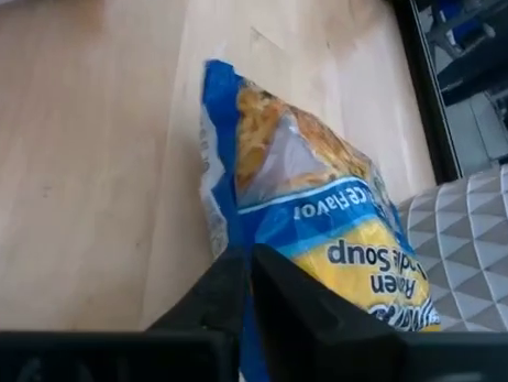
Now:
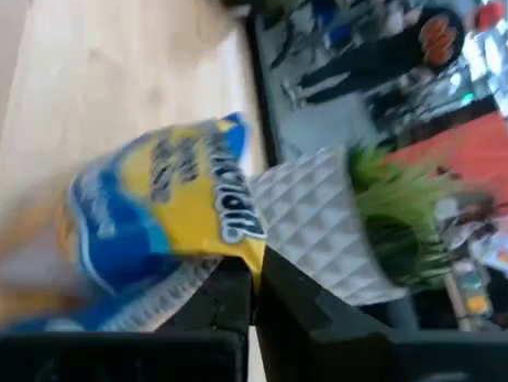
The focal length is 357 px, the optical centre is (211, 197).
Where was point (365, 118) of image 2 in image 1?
[496, 124]
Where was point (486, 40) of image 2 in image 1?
out of view
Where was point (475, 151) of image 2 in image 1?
out of view
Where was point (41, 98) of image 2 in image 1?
hidden
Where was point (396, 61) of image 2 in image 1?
out of view
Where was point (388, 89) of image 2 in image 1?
out of view
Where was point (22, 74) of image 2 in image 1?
[187, 53]
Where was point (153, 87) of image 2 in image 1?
[315, 75]
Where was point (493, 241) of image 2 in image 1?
out of view
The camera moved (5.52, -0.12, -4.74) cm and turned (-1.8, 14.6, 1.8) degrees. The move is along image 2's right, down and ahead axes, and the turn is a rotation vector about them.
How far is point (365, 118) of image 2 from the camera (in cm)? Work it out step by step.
Same point in image 1: (496, 124)
Lens distortion: small
Without the rotation = (496, 124) rotated by (1.8, -14.6, -1.8) degrees = (369, 117)
Parallax in x = 369 − 365 = 4 px, too small to triangulate
Depth by eye ≈ 470.3 cm
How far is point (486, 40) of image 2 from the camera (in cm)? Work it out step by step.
Same point in image 1: out of view, so can't triangulate
Depth by eye ≈ 379.8 cm
